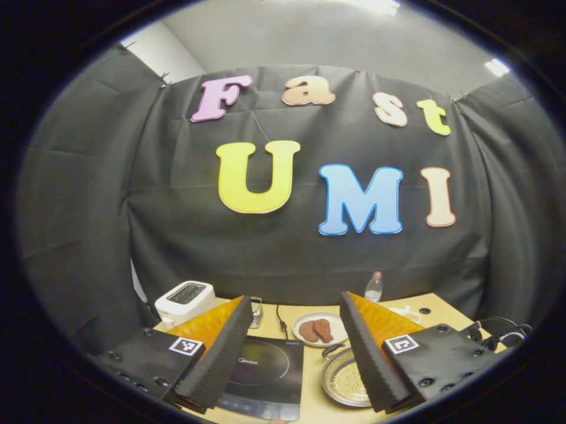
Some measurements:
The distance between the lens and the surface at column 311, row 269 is 724 millimeters.
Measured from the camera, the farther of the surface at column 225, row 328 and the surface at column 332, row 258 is the surface at column 332, row 258.
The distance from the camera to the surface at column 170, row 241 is 765 millimeters.
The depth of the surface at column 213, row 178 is 735 millimeters.
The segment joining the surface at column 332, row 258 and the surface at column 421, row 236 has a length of 416 millimeters.
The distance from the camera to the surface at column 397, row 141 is 676 millimeters.
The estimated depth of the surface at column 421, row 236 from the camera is 647 millimeters.
